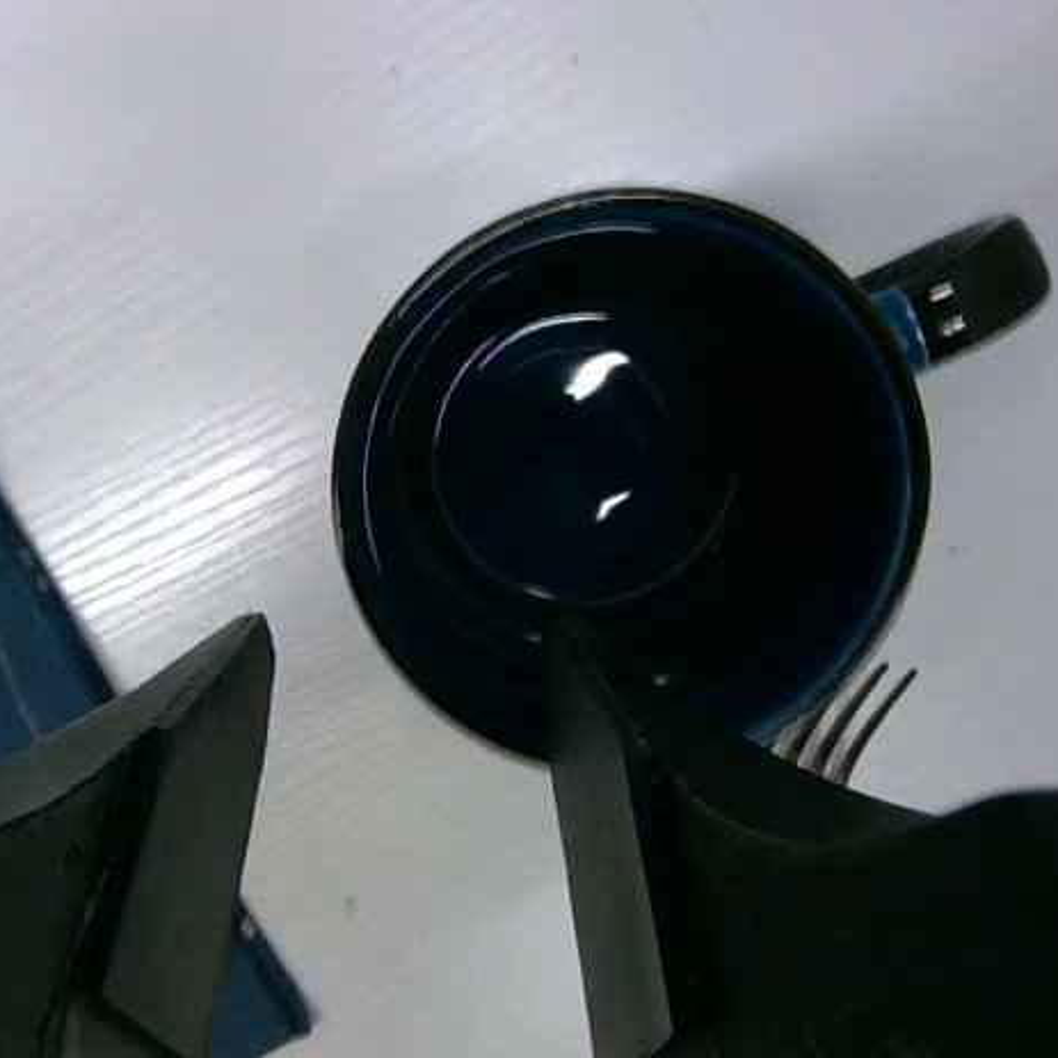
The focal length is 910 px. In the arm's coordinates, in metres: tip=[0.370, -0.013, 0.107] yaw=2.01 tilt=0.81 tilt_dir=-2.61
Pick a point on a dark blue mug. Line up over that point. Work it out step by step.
Dark blue mug: pixel (638, 417)
Going straight down, the gripper lands at: (406, 631)
Error right in the picture ≈ 0.045 m
Error up in the picture ≈ 0.036 m
Picture right, in the arm's axes = (cos(yaw), sin(yaw)) = (cos(2.01), sin(2.01)) = (-0.425, 0.905)
Picture up, in the arm's axes = (-sin(yaw), cos(yaw)) = (-0.905, -0.425)
Move = error right × picture right + error up × picture up = 0.045 × (-0.425, 0.905) + 0.036 × (-0.905, -0.425) = (-0.052, 0.025) m
New position = tip + move = (0.370, -0.013) + (-0.052, 0.025) = (0.318, 0.012) m
Distance to move = √((-0.052)² + 0.025²) = 0.058 m
Lined up already (within 0.02 m)? 0.058 ≥ 0.02, so no
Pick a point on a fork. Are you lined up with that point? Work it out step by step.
Fork: pixel (826, 743)
Going straight down, the gripper lands at: (406, 631)
Error right in the picture ≈ 0.096 m
Error up in the picture ≈ -0.046 m
Picture right, in the arm's axes = (cos(yaw), sin(yaw)) = (cos(2.01), sin(2.01)) = (-0.425, 0.905)
Picture up, in the arm's axes = (-sin(yaw), cos(yaw)) = (-0.905, -0.425)
Move = error right × picture right + error up × picture up = 0.096 × (-0.425, 0.905) + (-0.046) × (-0.905, -0.425) = (0.001, 0.106) m
New position = tip + move = (0.370, -0.013) + (0.001, 0.106) = (0.371, 0.093) m
Distance to move = √(0.001² + 0.106²) = 0.106 m
Lined up (within 0.02 m)? 0.106 ≥ 0.02, so no
